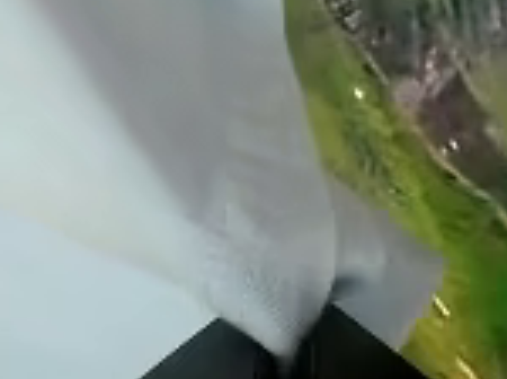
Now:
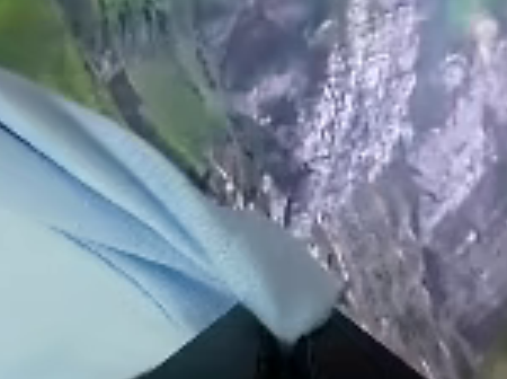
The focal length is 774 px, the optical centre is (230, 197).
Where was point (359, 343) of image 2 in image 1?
on the gripper
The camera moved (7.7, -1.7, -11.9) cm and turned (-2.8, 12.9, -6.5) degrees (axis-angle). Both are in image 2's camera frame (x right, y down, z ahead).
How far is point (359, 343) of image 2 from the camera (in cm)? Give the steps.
Same point in image 1: it moves with the camera, so can't triangulate
Depth ≈ 13.3 cm
